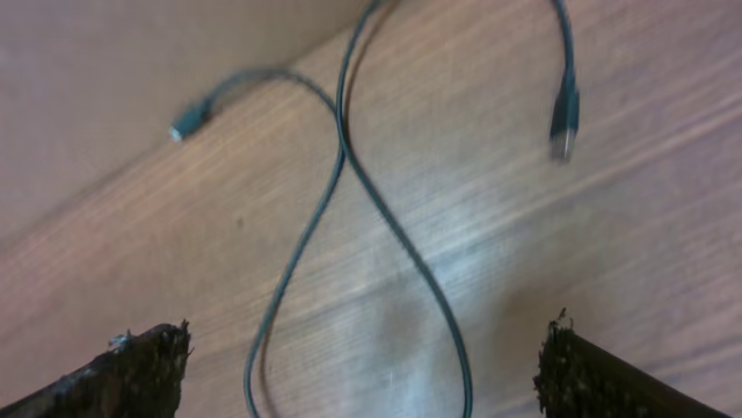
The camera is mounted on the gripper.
Q: Figure out the three-component gripper-frame offset to the small plug at (565, 120). Measure in cm. Tell me briefly.
A: Head 10.8 centimeters to the right, 2.9 centimeters up and 13.7 centimeters forward.
